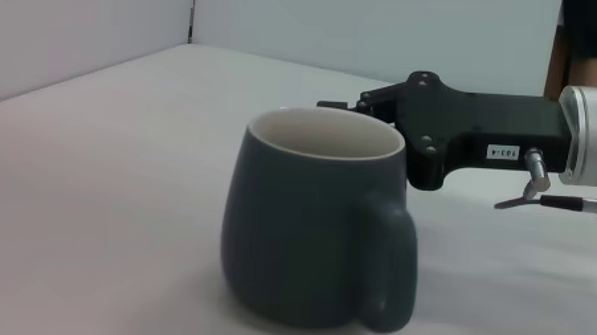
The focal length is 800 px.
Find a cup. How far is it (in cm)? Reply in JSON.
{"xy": [317, 227], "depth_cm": 37.2}
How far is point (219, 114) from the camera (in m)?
0.680
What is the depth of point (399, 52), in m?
0.837
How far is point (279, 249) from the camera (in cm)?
37.6
